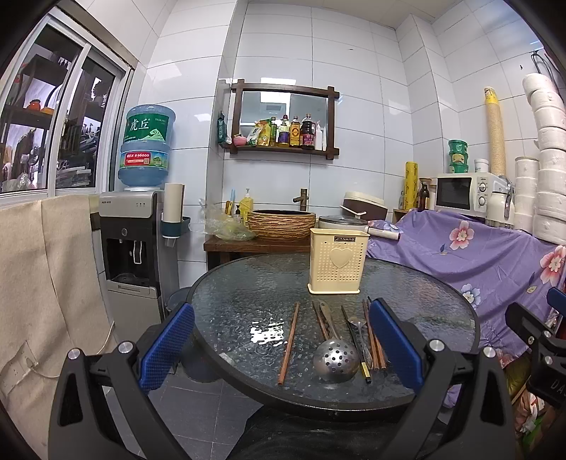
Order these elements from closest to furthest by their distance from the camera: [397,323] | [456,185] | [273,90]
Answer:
[397,323] < [456,185] < [273,90]

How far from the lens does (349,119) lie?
1.413 m

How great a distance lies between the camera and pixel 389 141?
1.464m

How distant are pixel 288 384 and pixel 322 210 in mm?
1372

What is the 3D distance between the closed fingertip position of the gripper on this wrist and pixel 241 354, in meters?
0.233

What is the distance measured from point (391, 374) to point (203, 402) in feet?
3.203

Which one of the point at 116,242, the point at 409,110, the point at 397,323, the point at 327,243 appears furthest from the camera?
the point at 409,110

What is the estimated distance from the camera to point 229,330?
0.363 m

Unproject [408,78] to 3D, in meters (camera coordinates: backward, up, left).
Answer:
(-1.324, 1.469, -1.151)

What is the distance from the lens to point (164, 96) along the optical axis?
908 mm

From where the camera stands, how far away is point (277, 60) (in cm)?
127.1

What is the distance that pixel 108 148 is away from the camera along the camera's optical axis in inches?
30.27

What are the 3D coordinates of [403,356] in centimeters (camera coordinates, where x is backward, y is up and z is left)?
(-7.2, -5.0, -5.2)

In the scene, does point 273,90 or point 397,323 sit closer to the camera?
point 397,323

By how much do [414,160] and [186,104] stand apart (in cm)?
173.0

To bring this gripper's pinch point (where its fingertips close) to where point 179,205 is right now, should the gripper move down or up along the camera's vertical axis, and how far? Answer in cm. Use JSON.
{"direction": "up", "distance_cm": 18.0}

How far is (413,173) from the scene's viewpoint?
4.345 ft

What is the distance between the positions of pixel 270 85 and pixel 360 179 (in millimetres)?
971

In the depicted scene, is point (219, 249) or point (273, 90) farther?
point (273, 90)

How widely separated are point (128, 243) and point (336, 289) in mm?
893

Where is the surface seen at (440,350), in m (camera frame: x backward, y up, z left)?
(-0.061, -0.045, -0.063)

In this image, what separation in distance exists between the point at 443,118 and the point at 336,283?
155.4 cm

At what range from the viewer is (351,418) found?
0.611 feet

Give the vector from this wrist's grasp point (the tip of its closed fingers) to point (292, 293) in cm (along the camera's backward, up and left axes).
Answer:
(-40.6, -10.4, -2.6)

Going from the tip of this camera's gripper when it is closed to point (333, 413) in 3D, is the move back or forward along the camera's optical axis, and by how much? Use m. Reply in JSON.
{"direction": "forward", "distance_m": 0.061}

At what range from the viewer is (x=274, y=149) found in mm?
1359

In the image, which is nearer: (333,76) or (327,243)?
(327,243)
